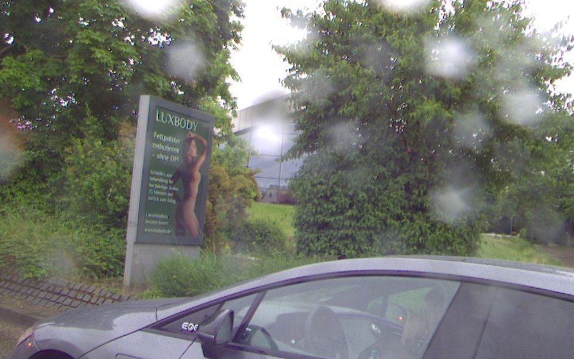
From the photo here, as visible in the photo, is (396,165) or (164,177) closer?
(164,177)

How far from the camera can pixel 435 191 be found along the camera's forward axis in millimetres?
7463

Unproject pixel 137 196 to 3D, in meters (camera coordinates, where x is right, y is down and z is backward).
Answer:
(-2.02, 0.23, -8.19)

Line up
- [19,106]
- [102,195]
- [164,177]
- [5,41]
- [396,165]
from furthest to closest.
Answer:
[5,41]
[19,106]
[102,195]
[396,165]
[164,177]

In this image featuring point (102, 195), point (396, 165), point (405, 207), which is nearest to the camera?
point (405, 207)

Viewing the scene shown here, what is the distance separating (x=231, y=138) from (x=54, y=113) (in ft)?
42.2

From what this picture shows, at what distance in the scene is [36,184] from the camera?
435 inches

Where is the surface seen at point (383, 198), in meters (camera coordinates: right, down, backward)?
(1.17, 0.22, -7.29)

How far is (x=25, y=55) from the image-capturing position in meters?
11.4

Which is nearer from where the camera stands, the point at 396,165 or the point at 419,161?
the point at 419,161

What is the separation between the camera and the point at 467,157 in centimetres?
756

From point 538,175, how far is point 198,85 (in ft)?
30.0

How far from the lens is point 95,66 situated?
405 inches

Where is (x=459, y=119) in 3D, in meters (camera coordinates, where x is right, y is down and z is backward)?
(1.84, -0.61, -6.44)

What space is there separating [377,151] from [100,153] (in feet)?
16.6

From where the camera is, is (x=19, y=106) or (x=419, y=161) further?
(x=19, y=106)

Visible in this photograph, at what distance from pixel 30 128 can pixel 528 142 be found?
29.5 ft

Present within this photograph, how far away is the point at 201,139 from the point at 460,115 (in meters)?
4.11

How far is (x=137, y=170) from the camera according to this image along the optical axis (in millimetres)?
8208

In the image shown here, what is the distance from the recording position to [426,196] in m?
7.44

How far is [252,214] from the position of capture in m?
11.0

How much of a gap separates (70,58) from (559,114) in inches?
353

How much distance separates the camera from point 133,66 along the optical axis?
11066 mm
